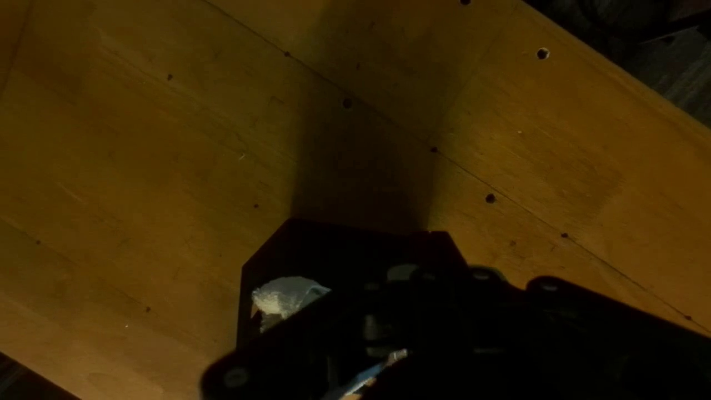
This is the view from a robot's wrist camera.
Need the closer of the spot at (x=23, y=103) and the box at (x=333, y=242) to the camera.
the box at (x=333, y=242)

